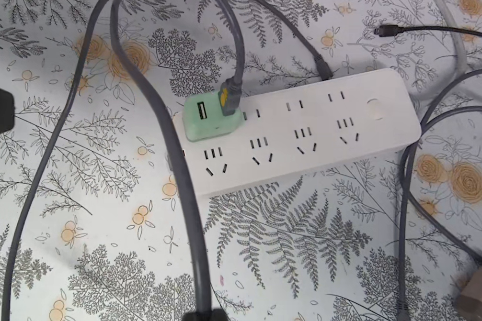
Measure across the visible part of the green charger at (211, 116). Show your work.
Actual size: about 3.5 cm
Edges: (207, 92), (216, 136)
Apparent size = sqrt((216 - 207)^2 + (136 - 92)^2) = 45 px
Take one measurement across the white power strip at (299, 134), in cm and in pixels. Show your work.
Actual size: about 7.3 cm
Edges: (288, 89), (308, 171)
Apparent size = sqrt((308 - 288)^2 + (171 - 89)^2) = 84 px
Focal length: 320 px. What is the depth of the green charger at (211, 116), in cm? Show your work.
Depth = focal length * actual size / apparent size = 320 * 3.5 / 45 = 24.9 cm
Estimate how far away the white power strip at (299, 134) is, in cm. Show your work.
Depth = focal length * actual size / apparent size = 320 * 7.3 / 84 = 27.8 cm
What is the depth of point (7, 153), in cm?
29.3
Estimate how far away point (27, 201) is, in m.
0.284
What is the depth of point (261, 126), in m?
0.289
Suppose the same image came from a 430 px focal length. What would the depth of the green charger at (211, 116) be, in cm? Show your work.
Depth = focal length * actual size / apparent size = 430 * 3.5 / 45 = 33.4 cm
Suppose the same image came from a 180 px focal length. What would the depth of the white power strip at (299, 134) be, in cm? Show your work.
Depth = focal length * actual size / apparent size = 180 * 7.3 / 84 = 15.6 cm
